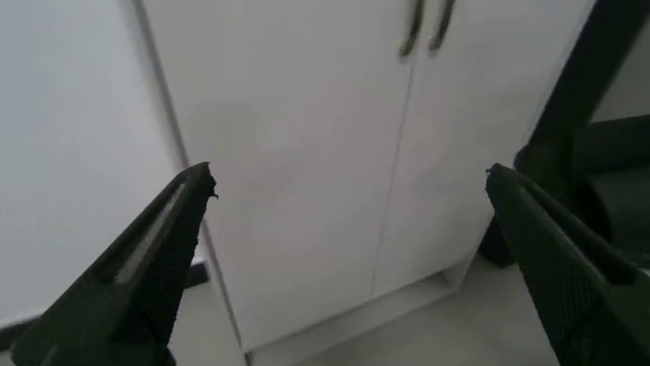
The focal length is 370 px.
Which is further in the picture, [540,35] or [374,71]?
[540,35]

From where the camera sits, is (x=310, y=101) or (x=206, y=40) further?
(x=310, y=101)

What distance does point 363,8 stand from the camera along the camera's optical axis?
278 millimetres

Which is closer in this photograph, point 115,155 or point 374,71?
point 374,71

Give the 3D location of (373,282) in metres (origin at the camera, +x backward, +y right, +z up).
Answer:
(-0.557, 0.073, -0.152)

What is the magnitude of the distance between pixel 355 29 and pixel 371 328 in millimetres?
604

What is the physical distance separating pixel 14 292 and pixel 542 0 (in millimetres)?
793

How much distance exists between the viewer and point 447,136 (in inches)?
16.55

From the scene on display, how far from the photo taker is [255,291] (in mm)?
418

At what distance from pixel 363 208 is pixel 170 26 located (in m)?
0.276

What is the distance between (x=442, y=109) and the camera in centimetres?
39.0

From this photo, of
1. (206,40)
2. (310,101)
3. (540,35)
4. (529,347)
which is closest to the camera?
(206,40)

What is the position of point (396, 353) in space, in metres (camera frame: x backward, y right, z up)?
(-0.700, 0.138, -0.330)

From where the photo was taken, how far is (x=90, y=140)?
0.468 meters

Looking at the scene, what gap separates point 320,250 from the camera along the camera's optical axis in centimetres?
43.5

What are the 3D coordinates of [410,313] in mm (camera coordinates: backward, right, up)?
(-755, 177, -273)

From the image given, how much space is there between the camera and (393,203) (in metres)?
0.446

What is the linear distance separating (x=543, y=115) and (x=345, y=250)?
1.057 feet

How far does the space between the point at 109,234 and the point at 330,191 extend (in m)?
0.390

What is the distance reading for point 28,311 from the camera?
0.562 m

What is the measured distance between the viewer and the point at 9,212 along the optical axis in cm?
47.0

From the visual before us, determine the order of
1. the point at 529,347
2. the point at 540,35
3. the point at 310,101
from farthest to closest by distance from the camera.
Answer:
the point at 529,347 > the point at 540,35 > the point at 310,101

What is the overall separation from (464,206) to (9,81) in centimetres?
59.1
